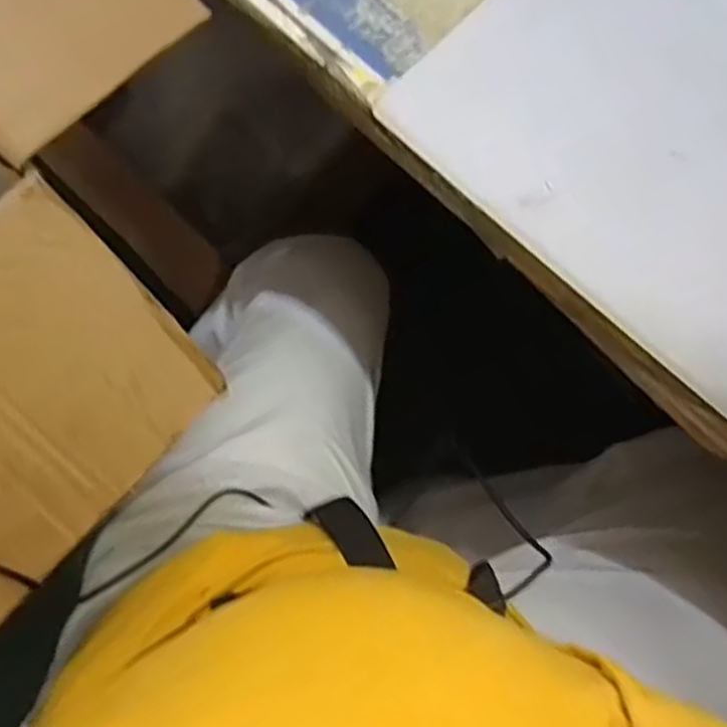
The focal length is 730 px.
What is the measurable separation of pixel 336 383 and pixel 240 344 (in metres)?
0.084

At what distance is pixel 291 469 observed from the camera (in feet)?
1.787

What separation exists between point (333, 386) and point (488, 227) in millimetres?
215

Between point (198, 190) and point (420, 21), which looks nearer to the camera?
point (420, 21)

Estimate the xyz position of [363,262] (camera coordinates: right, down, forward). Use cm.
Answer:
(-0.3, -9.8, 70.7)

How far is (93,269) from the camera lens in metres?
0.376

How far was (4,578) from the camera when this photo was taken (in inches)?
14.49

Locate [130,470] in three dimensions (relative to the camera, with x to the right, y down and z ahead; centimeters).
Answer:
(-12.9, 5.8, 39.7)

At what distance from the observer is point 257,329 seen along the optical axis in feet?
1.976

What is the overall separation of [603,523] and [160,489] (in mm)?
373

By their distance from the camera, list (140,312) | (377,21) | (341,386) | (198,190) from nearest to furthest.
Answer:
(140,312), (377,21), (341,386), (198,190)

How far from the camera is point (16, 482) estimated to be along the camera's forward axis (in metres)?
0.371

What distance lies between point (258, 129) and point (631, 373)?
59.0 cm

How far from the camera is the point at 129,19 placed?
423 millimetres

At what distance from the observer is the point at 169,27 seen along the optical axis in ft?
1.352

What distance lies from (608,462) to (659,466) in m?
0.046

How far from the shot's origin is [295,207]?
899mm

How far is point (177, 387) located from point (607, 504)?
0.422m

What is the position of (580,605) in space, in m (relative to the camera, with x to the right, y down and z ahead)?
(0.146, 0.166, 0.571)

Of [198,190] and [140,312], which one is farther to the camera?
[198,190]

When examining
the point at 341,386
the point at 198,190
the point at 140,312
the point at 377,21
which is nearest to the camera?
the point at 140,312

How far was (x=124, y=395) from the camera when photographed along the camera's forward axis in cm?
39.2
